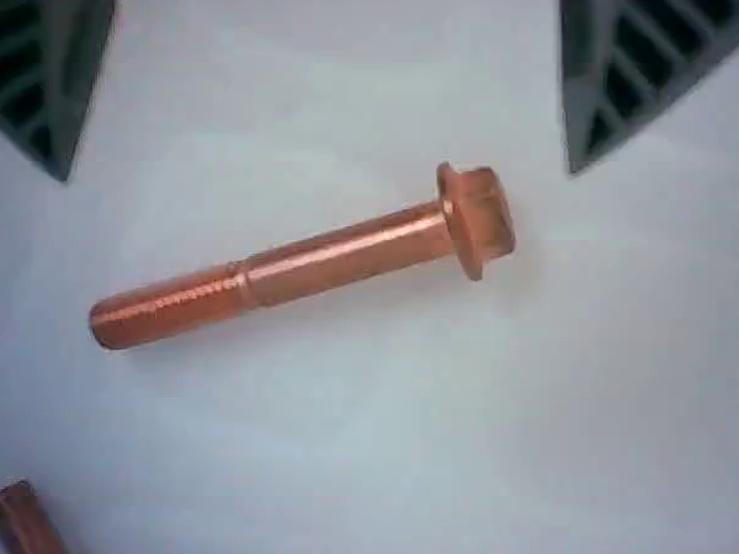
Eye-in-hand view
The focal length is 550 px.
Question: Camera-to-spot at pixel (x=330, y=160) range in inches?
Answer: 8.3 inches.

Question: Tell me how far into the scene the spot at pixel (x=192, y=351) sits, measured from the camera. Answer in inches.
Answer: About 8.3 inches.

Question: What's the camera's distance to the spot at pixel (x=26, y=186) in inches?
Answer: About 8.2 inches.

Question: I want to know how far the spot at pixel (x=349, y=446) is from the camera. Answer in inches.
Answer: The depth is 8.5 inches.

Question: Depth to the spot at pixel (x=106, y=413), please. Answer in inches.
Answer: Estimated at 8.3 inches.

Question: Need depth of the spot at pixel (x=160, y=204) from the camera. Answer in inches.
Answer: 8.3 inches.

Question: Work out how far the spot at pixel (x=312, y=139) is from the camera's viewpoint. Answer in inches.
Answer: Somewhere near 8.3 inches.

